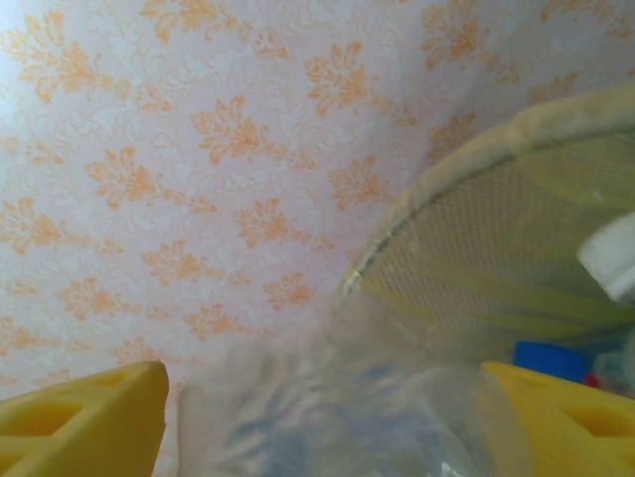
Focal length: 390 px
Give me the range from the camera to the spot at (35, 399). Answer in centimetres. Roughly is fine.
7 centimetres

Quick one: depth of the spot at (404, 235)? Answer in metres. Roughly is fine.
0.18 metres

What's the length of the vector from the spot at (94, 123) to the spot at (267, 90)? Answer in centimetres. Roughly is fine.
13 centimetres

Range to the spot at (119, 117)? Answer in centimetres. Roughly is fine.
28 centimetres

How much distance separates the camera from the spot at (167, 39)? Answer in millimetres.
259 millimetres

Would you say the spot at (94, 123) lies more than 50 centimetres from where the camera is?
nope

